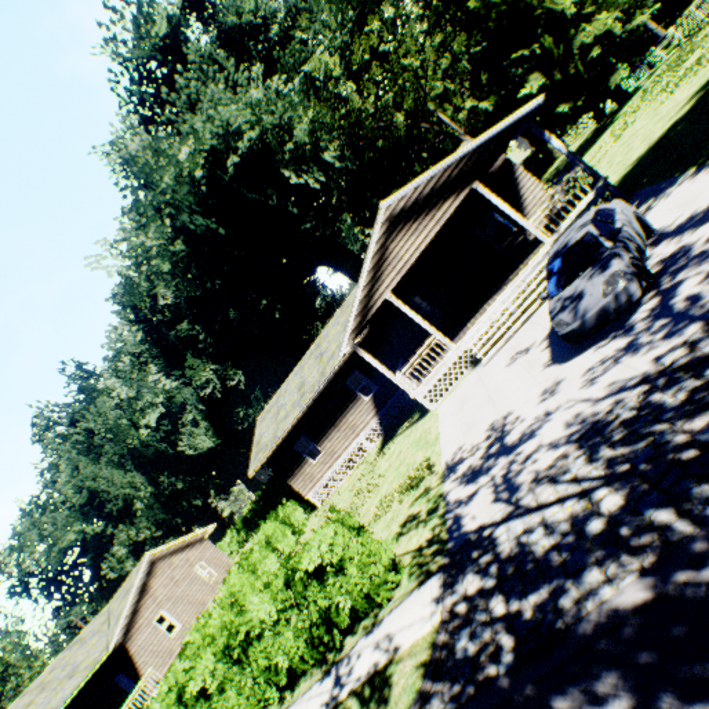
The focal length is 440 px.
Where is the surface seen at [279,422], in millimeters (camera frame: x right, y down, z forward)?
(-4486, 4091, 25520)

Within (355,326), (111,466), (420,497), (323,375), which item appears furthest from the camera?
(111,466)

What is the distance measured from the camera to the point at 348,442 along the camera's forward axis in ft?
81.0

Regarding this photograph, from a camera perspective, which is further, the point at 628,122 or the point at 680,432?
the point at 628,122

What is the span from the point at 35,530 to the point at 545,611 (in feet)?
281

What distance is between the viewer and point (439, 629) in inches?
266

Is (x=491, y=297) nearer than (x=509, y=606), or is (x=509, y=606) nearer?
(x=509, y=606)

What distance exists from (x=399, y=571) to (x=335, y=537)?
171cm

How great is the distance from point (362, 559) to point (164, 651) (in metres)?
22.7

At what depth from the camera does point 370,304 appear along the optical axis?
18.2 meters

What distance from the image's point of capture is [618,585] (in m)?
4.82

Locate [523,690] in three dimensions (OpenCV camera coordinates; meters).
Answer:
(1.88, 3.77, 4.79)

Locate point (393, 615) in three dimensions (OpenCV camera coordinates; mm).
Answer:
(754, 5129, 8324)

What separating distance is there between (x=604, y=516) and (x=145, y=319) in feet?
131

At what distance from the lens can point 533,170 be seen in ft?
196

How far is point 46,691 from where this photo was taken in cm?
2072

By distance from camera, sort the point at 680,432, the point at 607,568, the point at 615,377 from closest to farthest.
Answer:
the point at 607,568
the point at 680,432
the point at 615,377

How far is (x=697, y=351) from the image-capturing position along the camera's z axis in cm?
676

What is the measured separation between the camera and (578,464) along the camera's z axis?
23.3 feet

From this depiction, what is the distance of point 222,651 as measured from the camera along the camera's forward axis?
9909mm

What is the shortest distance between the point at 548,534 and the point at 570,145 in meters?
61.1

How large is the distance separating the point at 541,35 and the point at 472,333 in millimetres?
31390

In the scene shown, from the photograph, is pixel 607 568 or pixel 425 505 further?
pixel 425 505
